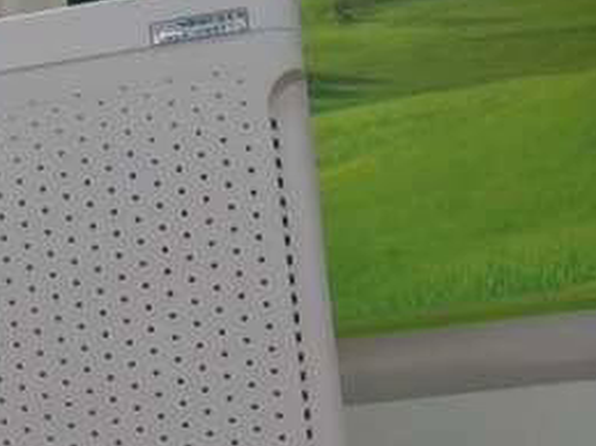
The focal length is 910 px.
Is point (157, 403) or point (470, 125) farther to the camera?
point (470, 125)

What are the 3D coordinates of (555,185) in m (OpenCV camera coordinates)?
(0.306, -0.040, 1.170)

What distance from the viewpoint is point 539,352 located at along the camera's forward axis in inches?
45.38

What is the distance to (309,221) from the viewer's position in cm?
66.9

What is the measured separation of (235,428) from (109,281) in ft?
0.46

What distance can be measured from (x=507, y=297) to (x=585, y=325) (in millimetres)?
97

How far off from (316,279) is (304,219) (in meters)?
0.04

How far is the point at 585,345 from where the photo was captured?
1151mm

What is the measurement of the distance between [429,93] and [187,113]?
574 mm

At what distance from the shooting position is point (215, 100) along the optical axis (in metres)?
0.67

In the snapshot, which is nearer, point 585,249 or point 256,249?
point 256,249

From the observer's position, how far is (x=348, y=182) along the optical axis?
117.8cm

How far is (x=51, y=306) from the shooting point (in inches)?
25.64

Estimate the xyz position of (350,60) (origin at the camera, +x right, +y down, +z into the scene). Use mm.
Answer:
(61, -197, 1191)

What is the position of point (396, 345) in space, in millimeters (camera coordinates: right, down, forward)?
(122, 157, 1159)

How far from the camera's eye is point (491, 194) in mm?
1171

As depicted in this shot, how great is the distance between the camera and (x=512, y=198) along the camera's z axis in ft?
3.84

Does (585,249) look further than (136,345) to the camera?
Yes

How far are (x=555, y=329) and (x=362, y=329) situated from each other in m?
0.23

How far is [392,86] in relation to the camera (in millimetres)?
1186

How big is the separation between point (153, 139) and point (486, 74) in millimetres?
625
